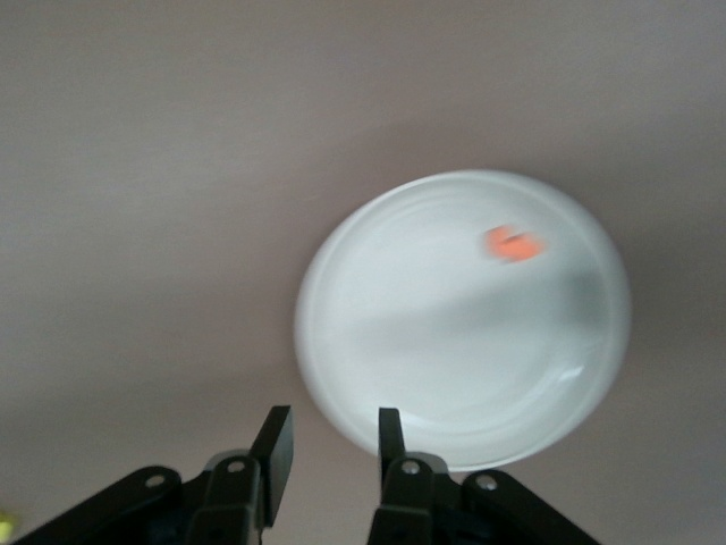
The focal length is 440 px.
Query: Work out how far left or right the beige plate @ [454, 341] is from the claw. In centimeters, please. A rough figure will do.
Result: 7 to the right
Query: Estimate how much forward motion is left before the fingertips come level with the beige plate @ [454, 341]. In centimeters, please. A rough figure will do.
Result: 13
